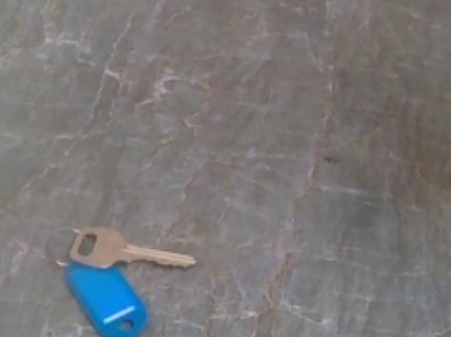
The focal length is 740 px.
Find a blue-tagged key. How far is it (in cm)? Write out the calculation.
Pixel: (103, 293)
Edge pixels: (86, 311), (128, 283)
Size in pixels = √((128 - 86)² + (311 - 283)²) = 50 px
Actual size ≈ 2.1 cm
Depth = focal length × actual size / size in pixels = 740 × 2.1 / 50 = 31.1 cm
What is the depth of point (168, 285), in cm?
31.8
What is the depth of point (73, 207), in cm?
33.9
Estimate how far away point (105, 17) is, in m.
0.430
